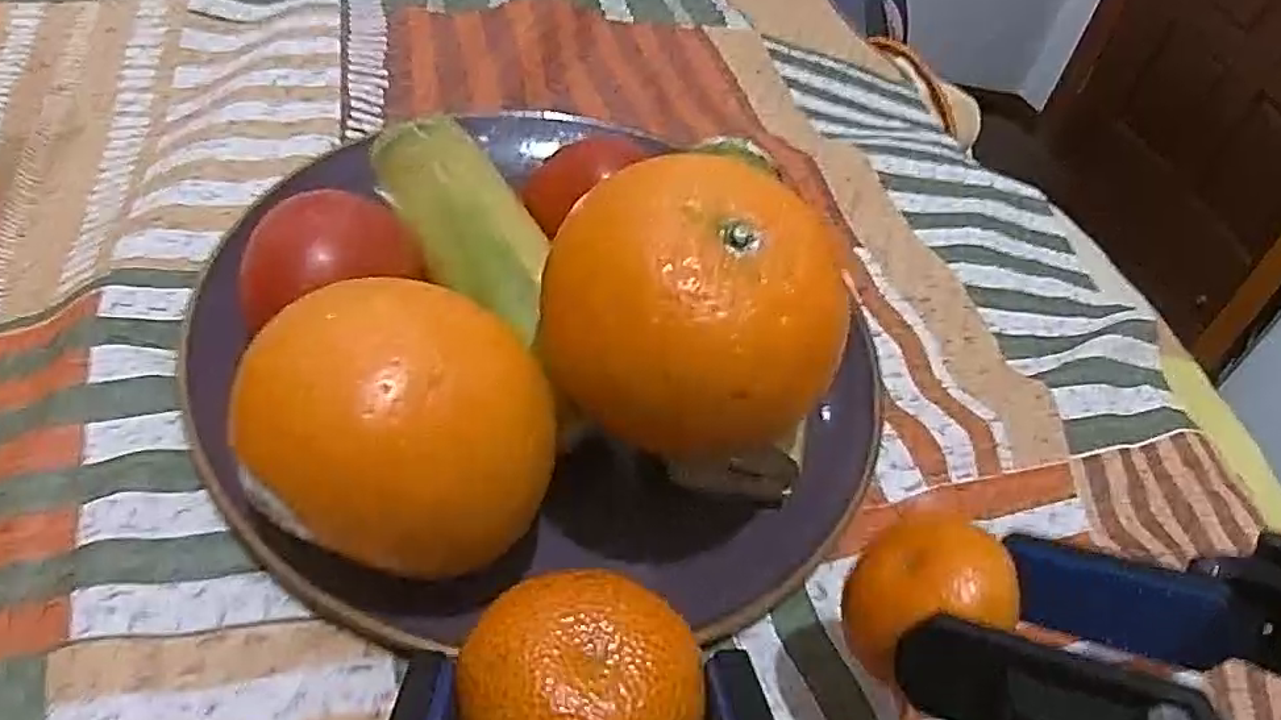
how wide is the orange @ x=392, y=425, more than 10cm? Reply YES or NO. NO
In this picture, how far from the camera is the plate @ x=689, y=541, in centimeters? 19.8cm
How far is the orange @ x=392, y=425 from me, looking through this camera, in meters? 0.139m
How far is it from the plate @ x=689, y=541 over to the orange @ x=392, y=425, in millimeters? 87mm
